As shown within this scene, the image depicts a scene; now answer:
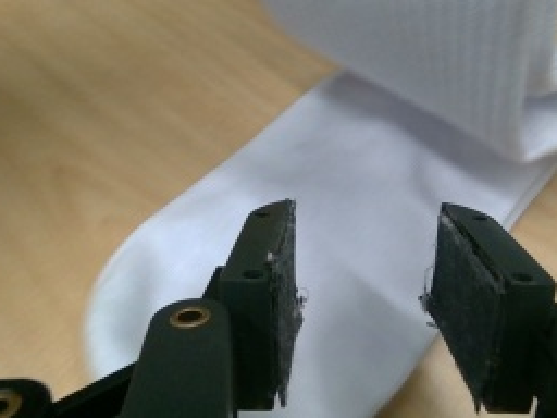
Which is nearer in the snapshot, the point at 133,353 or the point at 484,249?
the point at 484,249

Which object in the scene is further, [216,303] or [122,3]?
[122,3]

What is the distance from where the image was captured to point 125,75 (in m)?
0.198

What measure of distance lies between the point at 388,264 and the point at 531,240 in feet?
0.156

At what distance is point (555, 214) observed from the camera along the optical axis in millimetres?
136

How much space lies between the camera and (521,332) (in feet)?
0.215

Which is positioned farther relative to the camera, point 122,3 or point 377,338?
point 122,3

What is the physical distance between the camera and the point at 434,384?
11.3 centimetres

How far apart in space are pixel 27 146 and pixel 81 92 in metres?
0.030

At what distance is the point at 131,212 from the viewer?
0.516ft

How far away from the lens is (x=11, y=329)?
0.454 ft

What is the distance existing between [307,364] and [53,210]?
10.4cm

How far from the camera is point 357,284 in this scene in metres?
0.118

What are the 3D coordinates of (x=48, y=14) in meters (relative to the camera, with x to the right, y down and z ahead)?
(-0.104, -0.089, 0.231)

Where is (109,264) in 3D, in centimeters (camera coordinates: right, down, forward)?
(-4.9, 1.7, 14.5)

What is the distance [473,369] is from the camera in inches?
2.89
